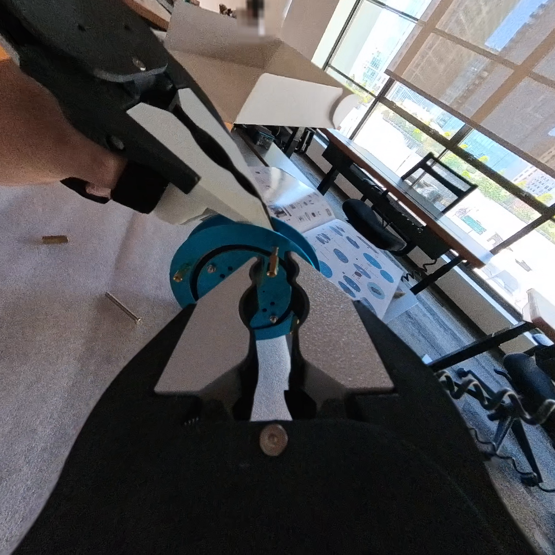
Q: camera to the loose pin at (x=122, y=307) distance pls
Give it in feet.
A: Estimated at 0.6 feet.
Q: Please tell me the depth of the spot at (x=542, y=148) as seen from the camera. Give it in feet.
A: Approximately 7.5 feet.
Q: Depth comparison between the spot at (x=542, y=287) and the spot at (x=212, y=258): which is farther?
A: Probably the spot at (x=542, y=287).
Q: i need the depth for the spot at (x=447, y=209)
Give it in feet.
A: The spot at (x=447, y=209) sits about 5.5 feet away.
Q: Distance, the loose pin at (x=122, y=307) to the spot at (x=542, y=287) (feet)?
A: About 12.1 feet apart.
